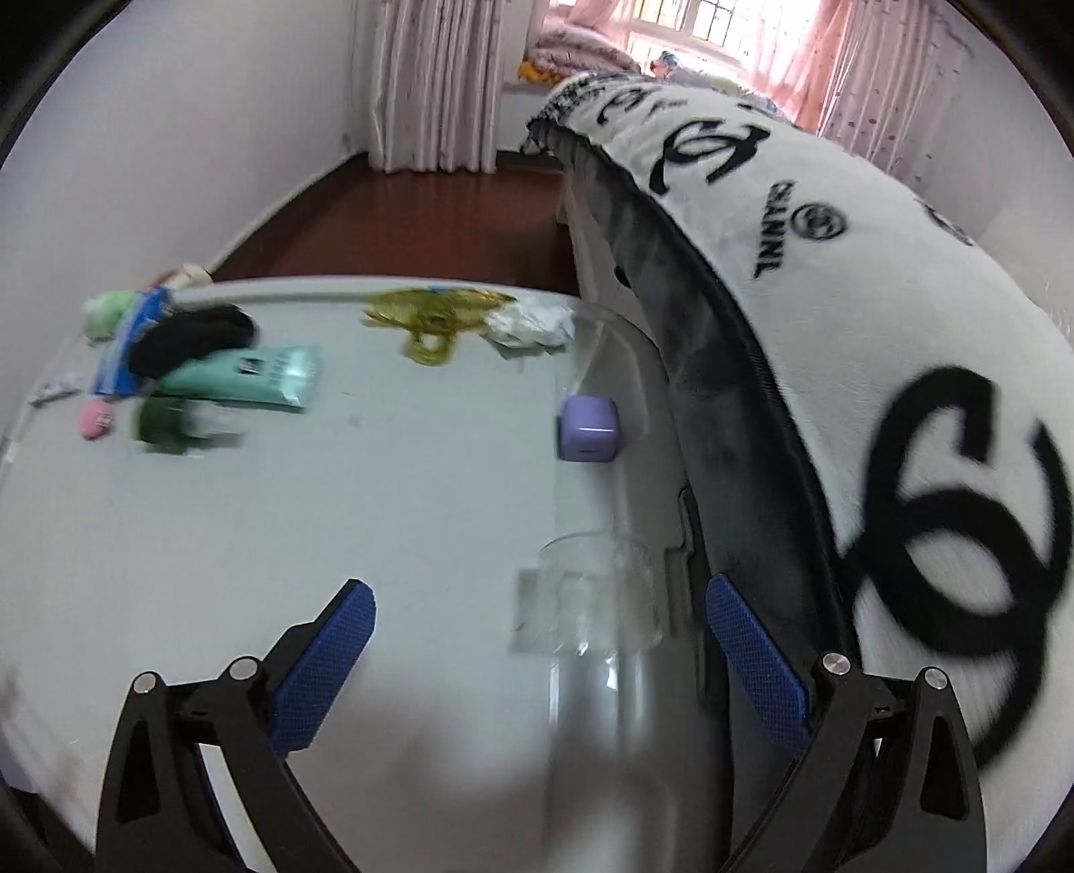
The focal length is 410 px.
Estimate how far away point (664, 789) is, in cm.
12.7
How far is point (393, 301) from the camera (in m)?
0.265
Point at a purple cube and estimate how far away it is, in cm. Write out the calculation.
Location: (587, 428)
Endpoints: (590, 395), (590, 463)
Size in the image = 463 - 395 = 68 px
Real size ≈ 3.8 cm
Distance from the camera = focal length · real size / size in the image = 410 · 3.8 / 68 = 22.9 cm
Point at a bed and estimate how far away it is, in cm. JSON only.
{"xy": [838, 336], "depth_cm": 10.3}
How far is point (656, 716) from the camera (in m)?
0.146
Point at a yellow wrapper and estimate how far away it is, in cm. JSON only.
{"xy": [429, 316], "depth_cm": 25.3}
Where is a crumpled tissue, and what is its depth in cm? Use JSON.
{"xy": [530, 324], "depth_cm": 24.8}
